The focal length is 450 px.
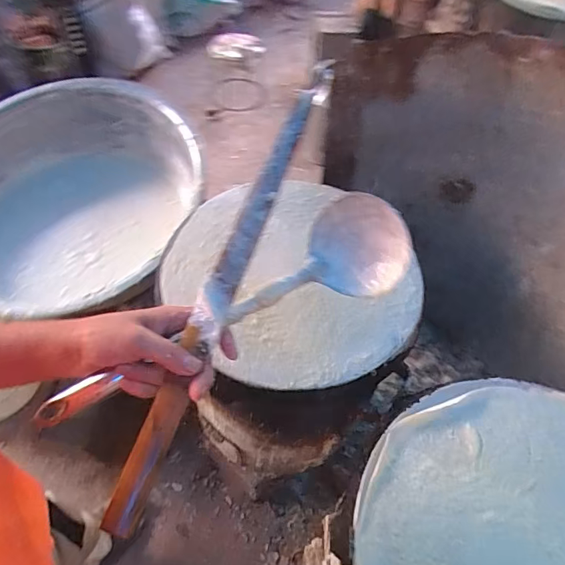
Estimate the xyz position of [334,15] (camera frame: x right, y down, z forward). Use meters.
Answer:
(0.244, -1.243, 2.097)

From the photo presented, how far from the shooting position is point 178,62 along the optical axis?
238.1cm

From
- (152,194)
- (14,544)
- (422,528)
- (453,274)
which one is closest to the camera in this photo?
(14,544)

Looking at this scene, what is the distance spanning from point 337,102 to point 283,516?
3.427ft

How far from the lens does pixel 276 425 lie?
69.0 centimetres

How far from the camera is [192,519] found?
3.990 ft

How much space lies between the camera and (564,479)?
18.92 inches

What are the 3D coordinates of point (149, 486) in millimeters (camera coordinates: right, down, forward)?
(-368, 563, 1242)

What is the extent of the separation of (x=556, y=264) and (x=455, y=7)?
1181 mm

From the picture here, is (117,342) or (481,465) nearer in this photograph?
(117,342)

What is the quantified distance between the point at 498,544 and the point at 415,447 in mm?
117

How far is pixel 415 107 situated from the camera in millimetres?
890

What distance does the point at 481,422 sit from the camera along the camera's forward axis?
0.53m

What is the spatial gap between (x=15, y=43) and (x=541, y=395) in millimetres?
2314

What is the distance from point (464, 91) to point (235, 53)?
1.52 m

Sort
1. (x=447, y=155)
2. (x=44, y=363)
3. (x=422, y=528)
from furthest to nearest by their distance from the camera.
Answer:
(x=447, y=155)
(x=422, y=528)
(x=44, y=363)

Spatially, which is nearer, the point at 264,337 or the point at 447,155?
the point at 264,337

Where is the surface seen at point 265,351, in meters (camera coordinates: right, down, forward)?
(-0.022, 0.089, 0.578)

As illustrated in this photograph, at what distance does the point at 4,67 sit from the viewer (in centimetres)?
196.6

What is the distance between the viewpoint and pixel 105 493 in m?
1.25

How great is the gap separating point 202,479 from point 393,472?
905 millimetres

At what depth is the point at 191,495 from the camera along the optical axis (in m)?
1.25

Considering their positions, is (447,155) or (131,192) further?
(131,192)
